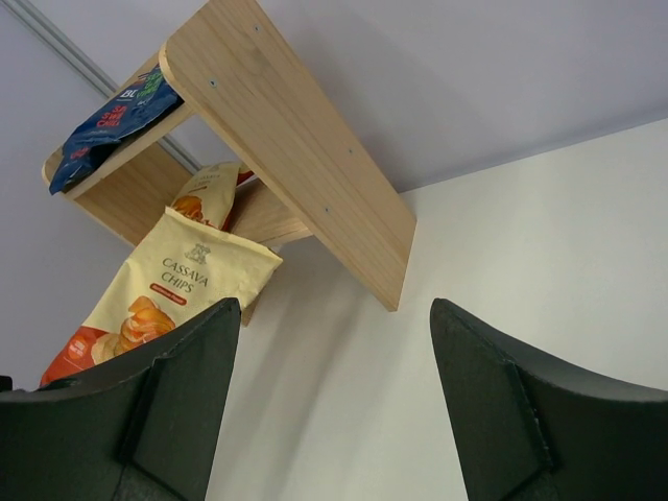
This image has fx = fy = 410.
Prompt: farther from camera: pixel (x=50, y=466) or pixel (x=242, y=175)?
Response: pixel (x=242, y=175)

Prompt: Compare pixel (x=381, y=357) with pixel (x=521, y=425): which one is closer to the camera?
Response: pixel (x=521, y=425)

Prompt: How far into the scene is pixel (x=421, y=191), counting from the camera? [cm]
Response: 81.9

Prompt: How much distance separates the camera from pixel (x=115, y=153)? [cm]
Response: 55.1

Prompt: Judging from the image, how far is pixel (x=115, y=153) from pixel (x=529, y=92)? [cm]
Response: 61.2

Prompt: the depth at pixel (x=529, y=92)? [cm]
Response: 62.2

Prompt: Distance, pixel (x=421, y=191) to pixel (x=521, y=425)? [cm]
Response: 77.0

